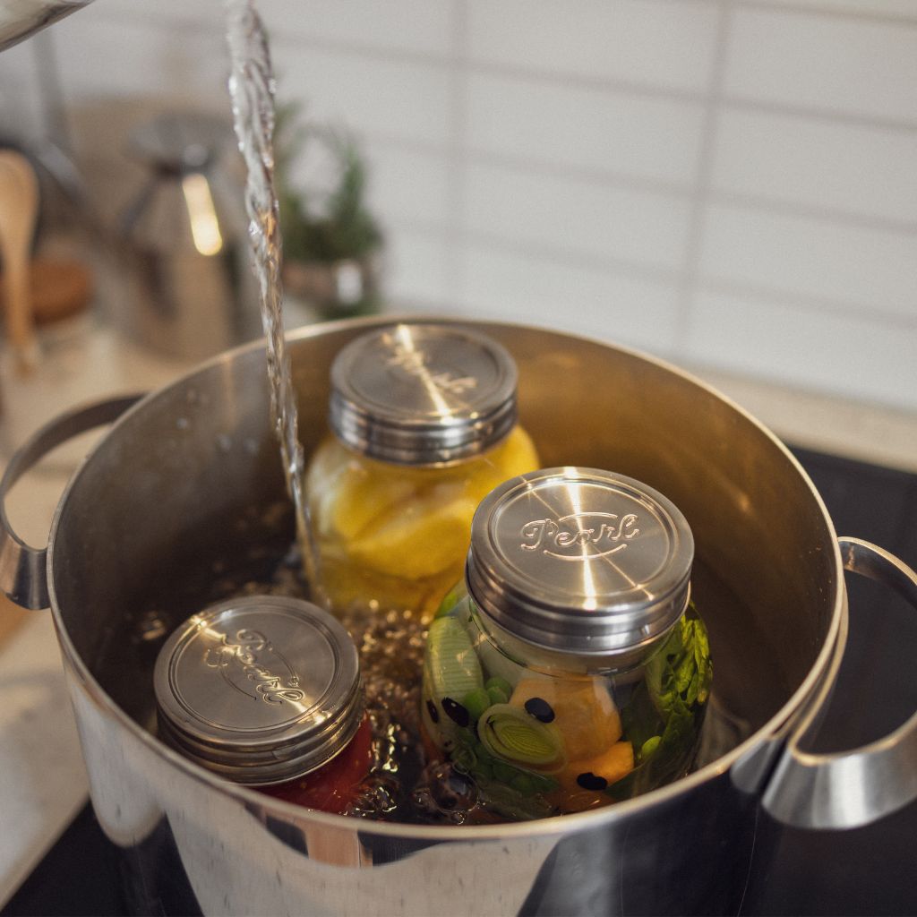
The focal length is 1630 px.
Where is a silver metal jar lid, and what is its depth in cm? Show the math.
Position in the image: (579, 561)
Edge pixels: (471, 545), (689, 575)
Apparent size = √((689 - 471)² + (575 - 545)²) = 220 px
Physical size ≈ 7.9 cm
Depth = focal length · physical size / apparent size = 1630 · 7.9 / 220 = 58.5 cm
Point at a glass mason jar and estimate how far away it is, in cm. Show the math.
Position in the image: (567, 649)
Edge pixels: (534, 817), (603, 473)
Apparent size = √((603 - 534)² + (817 - 473)²) = 351 px
Physical size ≈ 12.8 cm
Depth = focal length · physical size / apparent size = 1630 · 12.8 / 351 = 59.4 cm
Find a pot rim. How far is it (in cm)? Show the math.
Position in the image: (459, 830)
Edge pixels: (52, 599), (834, 654)
Apparent size = √((834 - 52)² + (654 - 599)²) = 784 px
Physical size ≈ 25.4 cm
Depth = focal length · physical size / apparent size = 1630 · 25.4 / 784 = 52.8 cm
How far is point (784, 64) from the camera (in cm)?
85.8
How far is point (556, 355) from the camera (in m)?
0.752
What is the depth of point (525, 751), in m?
0.592
